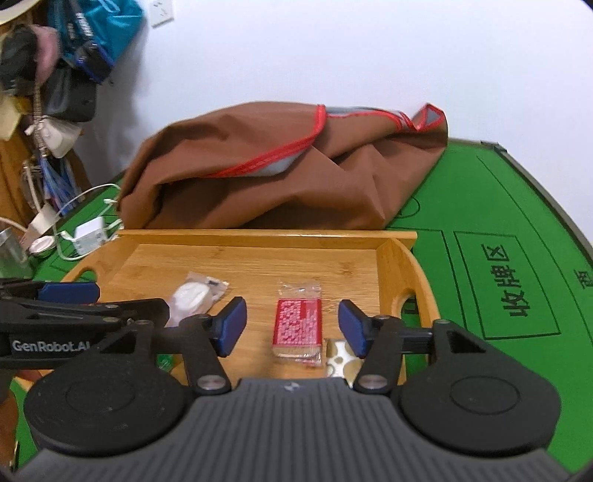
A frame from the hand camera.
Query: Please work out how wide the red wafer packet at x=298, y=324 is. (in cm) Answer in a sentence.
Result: It measures about 3.7 cm.
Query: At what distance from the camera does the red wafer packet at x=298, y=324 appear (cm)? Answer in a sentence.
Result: Its depth is about 20.3 cm.
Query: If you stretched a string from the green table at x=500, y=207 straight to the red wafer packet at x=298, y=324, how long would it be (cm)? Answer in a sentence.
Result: It's about 35.5 cm.
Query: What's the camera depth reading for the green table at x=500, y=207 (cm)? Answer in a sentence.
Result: Its depth is about 33.2 cm.
